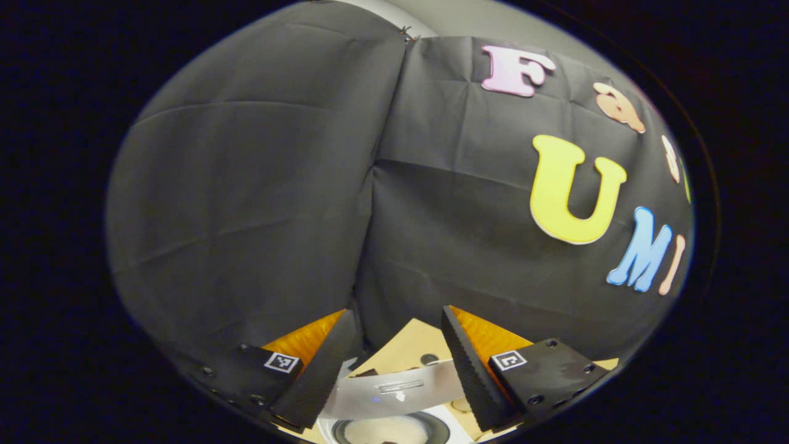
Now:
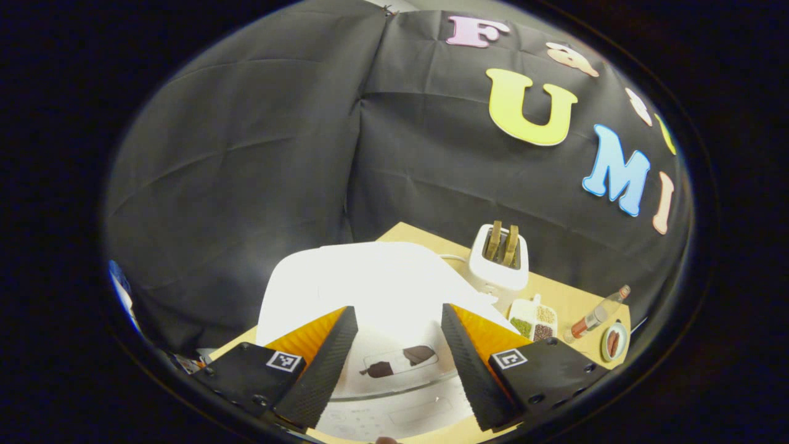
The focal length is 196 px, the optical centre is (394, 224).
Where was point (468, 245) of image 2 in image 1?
hidden
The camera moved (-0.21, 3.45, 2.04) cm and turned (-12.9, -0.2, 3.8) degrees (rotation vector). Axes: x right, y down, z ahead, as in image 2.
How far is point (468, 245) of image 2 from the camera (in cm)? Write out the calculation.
Same point in image 1: hidden, so can't triangulate
Depth ≈ 68.4 cm
